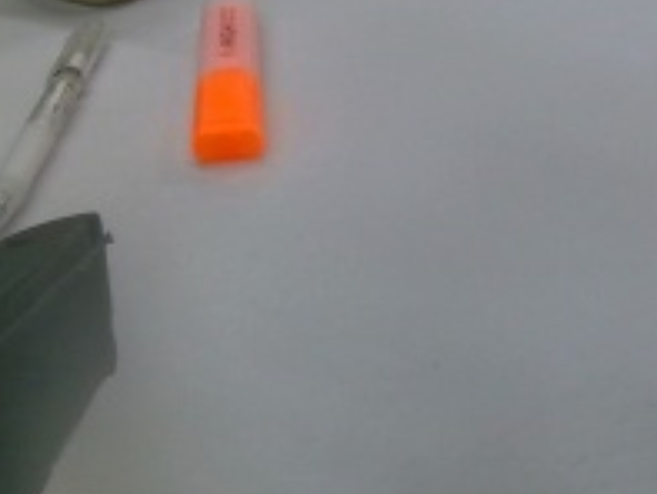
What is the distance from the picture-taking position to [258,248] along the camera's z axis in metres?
0.214

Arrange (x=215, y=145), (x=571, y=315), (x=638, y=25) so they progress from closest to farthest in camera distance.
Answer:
(x=571, y=315) → (x=215, y=145) → (x=638, y=25)

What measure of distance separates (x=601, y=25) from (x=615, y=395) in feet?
0.680

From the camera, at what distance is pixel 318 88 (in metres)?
0.284

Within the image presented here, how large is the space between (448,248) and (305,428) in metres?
0.070

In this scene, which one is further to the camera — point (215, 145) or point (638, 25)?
point (638, 25)

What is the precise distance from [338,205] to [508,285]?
0.060 m

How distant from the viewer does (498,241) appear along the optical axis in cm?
21.0

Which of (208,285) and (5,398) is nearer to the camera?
(5,398)

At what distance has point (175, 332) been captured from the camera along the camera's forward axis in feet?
0.629

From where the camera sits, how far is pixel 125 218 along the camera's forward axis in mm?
228

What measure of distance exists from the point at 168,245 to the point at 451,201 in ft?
0.286

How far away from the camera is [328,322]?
191 mm

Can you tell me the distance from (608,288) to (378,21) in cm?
18.7

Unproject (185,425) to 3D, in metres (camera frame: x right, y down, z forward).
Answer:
(-0.032, 0.040, 0.170)

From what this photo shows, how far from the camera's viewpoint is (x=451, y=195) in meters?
0.227

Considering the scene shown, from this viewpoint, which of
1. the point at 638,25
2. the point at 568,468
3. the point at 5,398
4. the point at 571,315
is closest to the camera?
the point at 5,398

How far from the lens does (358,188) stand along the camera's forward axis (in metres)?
0.233

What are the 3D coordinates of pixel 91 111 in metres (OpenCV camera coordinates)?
(-0.090, -0.052, 0.279)

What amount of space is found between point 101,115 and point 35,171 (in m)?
0.045

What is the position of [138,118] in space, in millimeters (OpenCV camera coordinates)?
(-71, -49, 274)

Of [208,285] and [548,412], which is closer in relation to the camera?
[548,412]

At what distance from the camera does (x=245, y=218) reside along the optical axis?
0.225 metres
